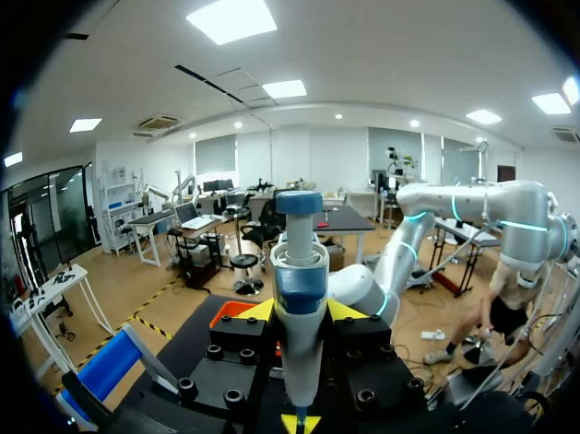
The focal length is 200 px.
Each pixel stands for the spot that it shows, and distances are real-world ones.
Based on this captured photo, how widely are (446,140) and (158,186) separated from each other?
26.772 feet

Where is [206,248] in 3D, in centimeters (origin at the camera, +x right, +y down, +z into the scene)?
(-120.2, 43.5, 259.9)

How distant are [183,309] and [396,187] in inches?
210.21

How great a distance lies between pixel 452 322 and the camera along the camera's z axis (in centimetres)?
117.6

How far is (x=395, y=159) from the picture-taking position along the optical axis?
196.1cm

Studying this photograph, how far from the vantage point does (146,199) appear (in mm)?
2275

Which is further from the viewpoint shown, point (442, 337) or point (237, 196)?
point (237, 196)

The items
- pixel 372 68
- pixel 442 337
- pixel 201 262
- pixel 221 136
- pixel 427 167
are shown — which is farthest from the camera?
pixel 221 136

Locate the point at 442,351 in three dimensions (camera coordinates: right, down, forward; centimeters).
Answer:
(114.8, 101.1, 87.2)

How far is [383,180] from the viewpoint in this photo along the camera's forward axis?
4679 millimetres

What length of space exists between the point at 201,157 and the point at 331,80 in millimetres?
4700

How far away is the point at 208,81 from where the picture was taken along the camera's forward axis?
200.8 centimetres

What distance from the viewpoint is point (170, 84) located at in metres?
1.756

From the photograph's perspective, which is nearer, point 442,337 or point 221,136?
point 442,337

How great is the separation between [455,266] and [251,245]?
3.447m

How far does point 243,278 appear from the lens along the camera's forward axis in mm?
2325

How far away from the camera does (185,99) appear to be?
2370 mm

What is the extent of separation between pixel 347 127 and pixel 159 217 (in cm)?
469.0

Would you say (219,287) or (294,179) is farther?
(294,179)

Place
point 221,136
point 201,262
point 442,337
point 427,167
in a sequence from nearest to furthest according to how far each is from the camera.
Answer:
1. point 442,337
2. point 201,262
3. point 427,167
4. point 221,136

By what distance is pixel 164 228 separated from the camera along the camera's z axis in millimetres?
4372

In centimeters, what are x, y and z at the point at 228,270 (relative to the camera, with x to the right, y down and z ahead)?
(-85.7, 72.8, 254.0)

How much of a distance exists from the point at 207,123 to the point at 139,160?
2.127m
